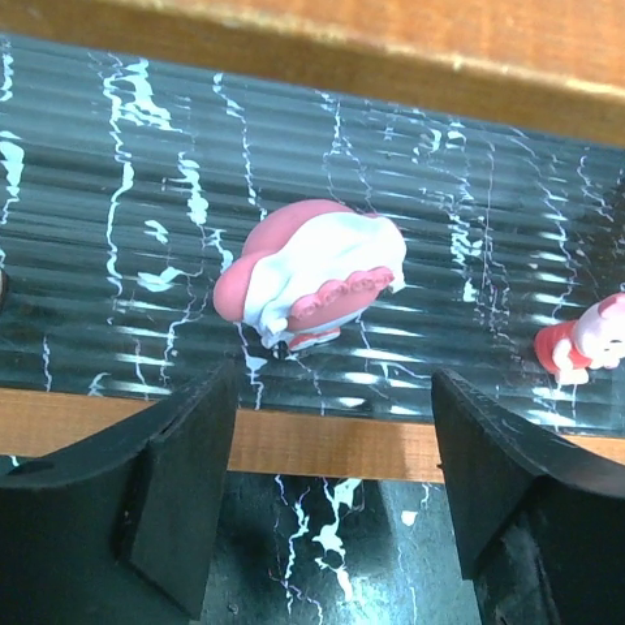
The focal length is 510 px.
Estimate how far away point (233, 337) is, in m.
0.197
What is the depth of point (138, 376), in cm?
18.6
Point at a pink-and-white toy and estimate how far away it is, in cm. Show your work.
Location: (307, 280)
Endpoints: (239, 322), (384, 216)
Span in pixels = √((384 − 239)² + (322 − 216)²) = 180 px
Actual span ≈ 5.0 cm
Distance from the camera = focal length × actual span ÷ span in pixels = 510 × 5.0 ÷ 180 = 14.2 cm
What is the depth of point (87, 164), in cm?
20.6
